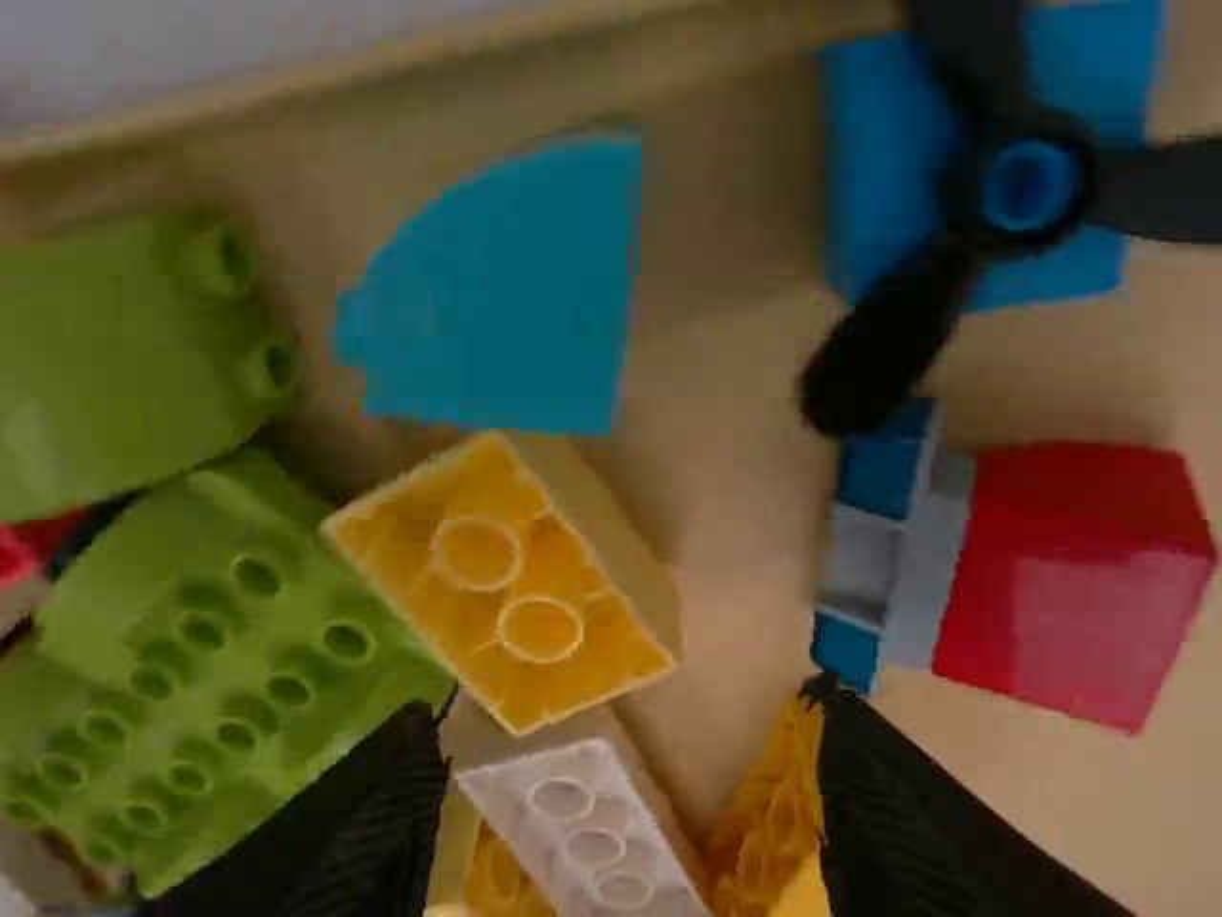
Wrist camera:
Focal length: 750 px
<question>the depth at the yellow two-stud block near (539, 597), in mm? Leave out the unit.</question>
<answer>112</answer>
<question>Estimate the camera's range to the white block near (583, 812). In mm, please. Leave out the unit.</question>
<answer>150</answer>
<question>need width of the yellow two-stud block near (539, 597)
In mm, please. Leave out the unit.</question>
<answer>36</answer>
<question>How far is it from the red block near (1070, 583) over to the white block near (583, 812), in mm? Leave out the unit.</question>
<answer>100</answer>
